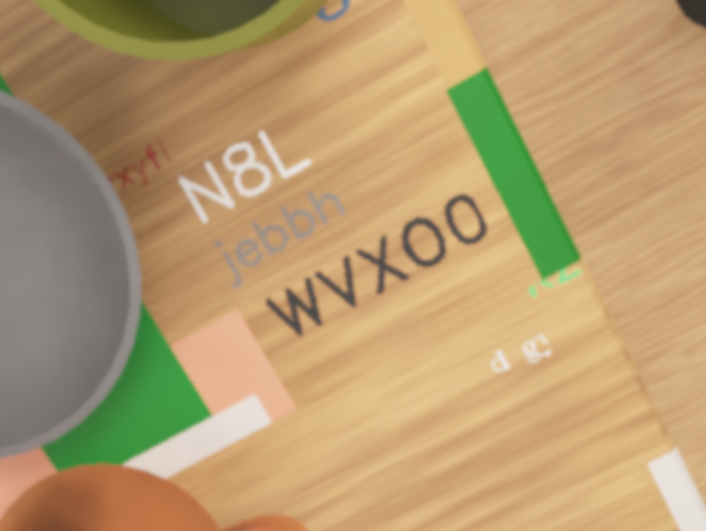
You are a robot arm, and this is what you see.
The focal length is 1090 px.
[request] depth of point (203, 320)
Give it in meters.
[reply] It's about 0.319 m away.
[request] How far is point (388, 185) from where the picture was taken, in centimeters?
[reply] It's roughly 31.1 cm from the lens.
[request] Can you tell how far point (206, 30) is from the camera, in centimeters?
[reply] About 29.8 cm.
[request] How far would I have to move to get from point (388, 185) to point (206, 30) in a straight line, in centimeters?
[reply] Close to 6.5 cm.
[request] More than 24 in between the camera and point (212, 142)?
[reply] No.
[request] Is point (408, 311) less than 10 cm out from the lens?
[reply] No.
